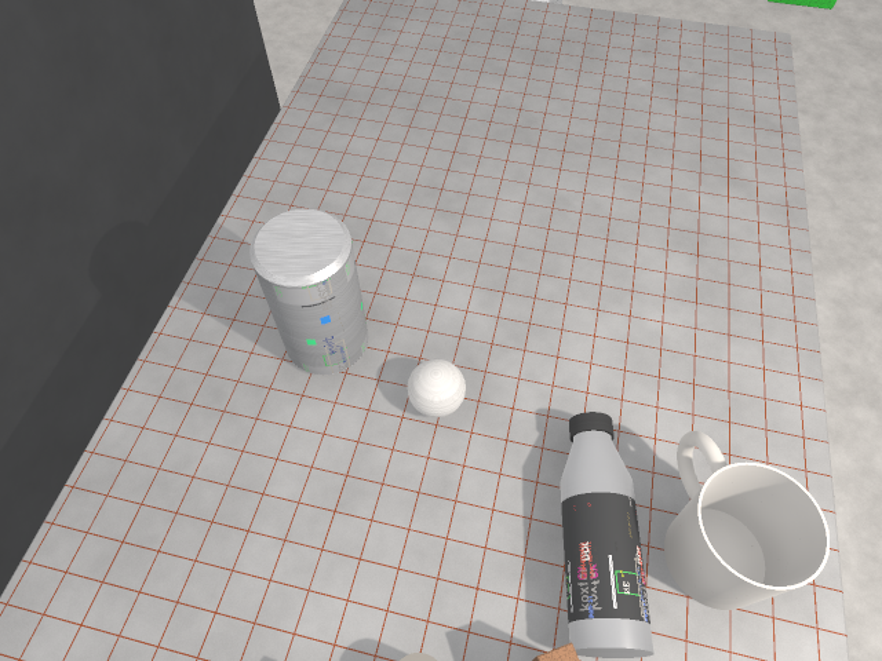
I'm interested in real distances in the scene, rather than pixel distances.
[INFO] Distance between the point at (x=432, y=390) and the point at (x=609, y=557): 15.7 centimetres
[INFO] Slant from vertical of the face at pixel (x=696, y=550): 2 degrees
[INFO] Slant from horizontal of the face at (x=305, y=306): 90 degrees
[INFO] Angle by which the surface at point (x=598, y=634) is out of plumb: 62 degrees
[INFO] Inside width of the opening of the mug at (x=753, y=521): 6.8 centimetres
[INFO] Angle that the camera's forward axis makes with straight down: 33 degrees
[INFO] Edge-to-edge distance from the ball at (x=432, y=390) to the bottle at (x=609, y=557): 7.6 centimetres
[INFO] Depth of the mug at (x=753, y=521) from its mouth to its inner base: 7.4 centimetres
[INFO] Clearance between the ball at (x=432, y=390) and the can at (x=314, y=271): 4.9 centimetres
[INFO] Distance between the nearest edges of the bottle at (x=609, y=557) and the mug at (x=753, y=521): 2.2 centimetres
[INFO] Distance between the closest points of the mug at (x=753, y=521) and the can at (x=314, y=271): 23.8 centimetres
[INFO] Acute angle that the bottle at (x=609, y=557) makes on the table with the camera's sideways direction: 88 degrees
